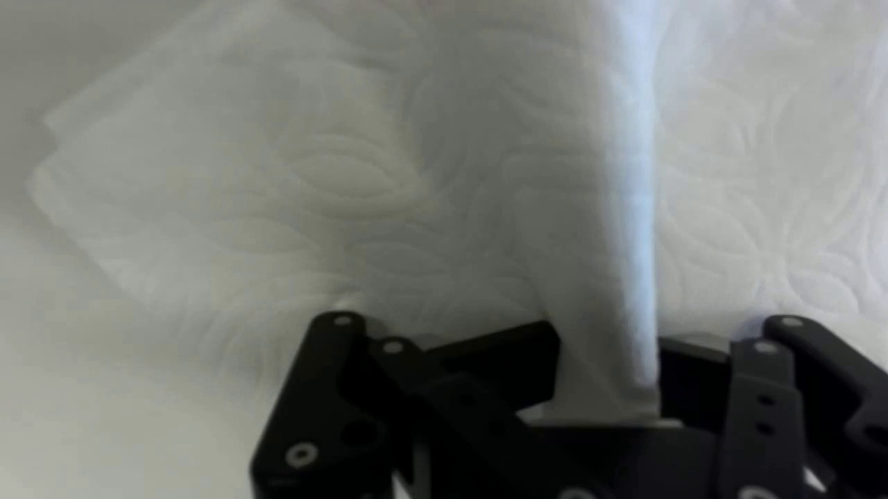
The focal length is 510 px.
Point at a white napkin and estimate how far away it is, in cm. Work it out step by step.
Position in the image: (371, 158)
Opposite edges: (44, 210), (651, 210)
Apparent span = 651 − 44 = 607 px
True span ≈ 15.0 cm
Depth = focal length × true span / apparent span = 510 × 15.0 / 607 = 12.6 cm
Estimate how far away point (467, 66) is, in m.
0.12
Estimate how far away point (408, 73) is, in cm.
12.0
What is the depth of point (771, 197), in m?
0.13
